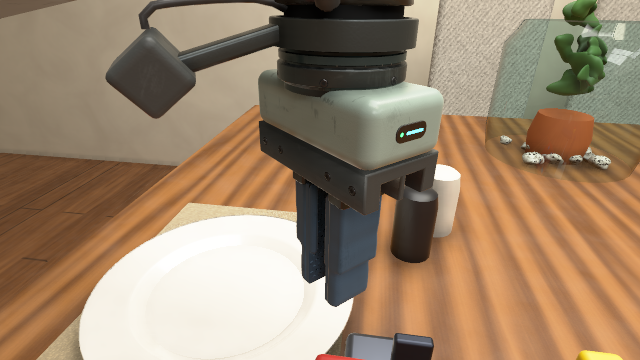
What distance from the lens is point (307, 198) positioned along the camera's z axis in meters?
0.210

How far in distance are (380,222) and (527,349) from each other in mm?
264

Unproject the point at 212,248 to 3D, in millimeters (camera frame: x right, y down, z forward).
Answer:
(-151, 97, 501)

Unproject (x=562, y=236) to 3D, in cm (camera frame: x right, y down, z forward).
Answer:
(37.5, 8.7, 55.0)

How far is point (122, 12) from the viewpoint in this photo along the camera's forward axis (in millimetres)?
2274

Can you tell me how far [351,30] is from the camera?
0.138 metres

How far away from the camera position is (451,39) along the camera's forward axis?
1638 millimetres

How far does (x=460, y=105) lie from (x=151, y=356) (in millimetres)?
1744

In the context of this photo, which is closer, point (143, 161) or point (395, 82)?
point (395, 82)

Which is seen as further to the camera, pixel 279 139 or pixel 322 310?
pixel 322 310

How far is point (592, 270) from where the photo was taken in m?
0.479

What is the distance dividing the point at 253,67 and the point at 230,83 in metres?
0.199

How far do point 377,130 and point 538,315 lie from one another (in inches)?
15.46

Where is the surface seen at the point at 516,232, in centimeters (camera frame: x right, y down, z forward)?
(30.8, 8.2, 55.8)

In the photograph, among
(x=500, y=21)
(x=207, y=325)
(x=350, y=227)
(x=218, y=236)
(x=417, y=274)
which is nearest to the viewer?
(x=350, y=227)

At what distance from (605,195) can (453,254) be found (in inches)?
15.59

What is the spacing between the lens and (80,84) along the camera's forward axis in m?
2.537

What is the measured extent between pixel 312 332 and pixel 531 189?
0.551 m

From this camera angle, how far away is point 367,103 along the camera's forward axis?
0.454ft

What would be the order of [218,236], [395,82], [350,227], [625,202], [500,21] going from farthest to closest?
1. [500,21]
2. [625,202]
3. [218,236]
4. [350,227]
5. [395,82]

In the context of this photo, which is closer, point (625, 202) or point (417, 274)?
point (417, 274)

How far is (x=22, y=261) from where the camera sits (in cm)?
169.3

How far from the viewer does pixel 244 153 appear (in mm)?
840
